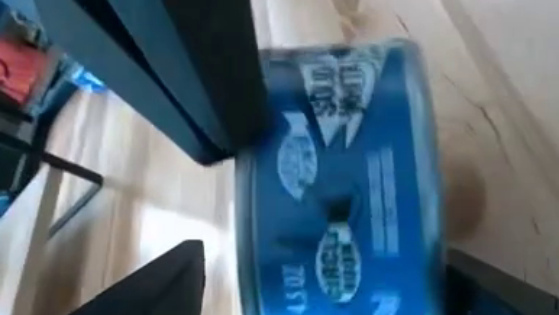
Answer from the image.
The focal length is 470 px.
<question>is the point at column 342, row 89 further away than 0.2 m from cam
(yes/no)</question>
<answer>No</answer>
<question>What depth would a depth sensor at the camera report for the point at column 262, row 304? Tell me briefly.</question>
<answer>It's about 0.080 m away.</answer>
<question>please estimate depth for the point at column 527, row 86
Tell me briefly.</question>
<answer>The depth is 0.144 m.</answer>
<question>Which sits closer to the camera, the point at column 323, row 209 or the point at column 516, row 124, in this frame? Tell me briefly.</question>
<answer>Pretty sure it's the point at column 323, row 209.</answer>
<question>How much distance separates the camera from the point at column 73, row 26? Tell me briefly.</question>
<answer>0.077 m, roughly.</answer>
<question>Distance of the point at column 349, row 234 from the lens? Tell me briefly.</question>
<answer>Somewhere near 0.077 m.</answer>
